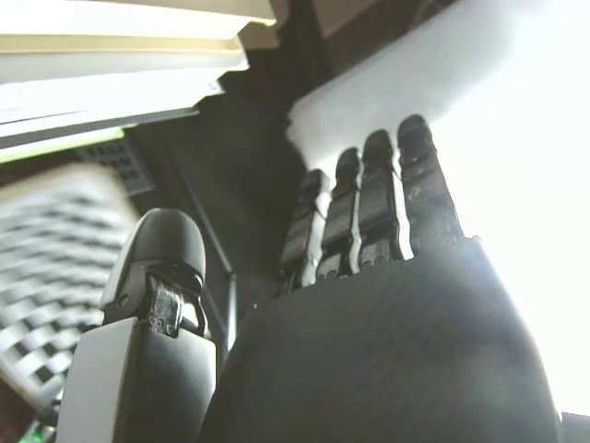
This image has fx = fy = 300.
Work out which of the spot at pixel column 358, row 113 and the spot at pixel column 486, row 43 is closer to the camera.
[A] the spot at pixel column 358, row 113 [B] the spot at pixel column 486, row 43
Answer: [B]
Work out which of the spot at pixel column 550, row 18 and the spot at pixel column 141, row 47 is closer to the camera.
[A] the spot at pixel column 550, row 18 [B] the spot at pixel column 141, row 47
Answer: [B]
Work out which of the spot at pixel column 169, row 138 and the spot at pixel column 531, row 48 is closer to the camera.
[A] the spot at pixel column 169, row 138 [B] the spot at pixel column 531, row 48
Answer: [B]
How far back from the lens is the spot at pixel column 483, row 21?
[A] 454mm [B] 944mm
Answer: [A]
